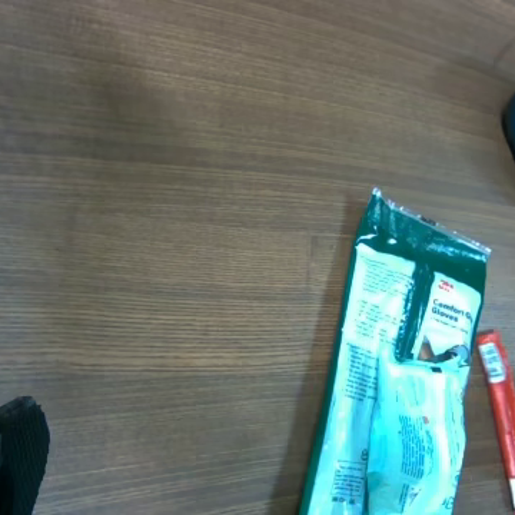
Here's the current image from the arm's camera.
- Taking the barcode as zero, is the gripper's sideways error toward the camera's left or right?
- left
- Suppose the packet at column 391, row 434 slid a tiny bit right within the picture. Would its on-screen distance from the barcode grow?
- no
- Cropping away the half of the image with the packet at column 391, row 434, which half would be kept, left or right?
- left
